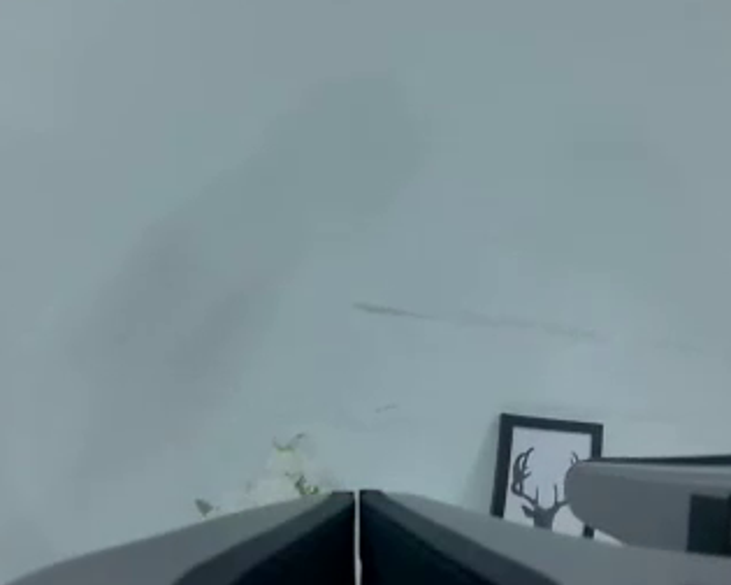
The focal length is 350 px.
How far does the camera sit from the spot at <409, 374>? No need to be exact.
Somewhere near 47cm.
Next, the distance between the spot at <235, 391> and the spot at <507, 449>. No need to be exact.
Looks like 40cm.
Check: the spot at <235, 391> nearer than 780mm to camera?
Yes.
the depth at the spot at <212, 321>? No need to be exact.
I'd say 51cm.
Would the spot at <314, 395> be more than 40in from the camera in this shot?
No.
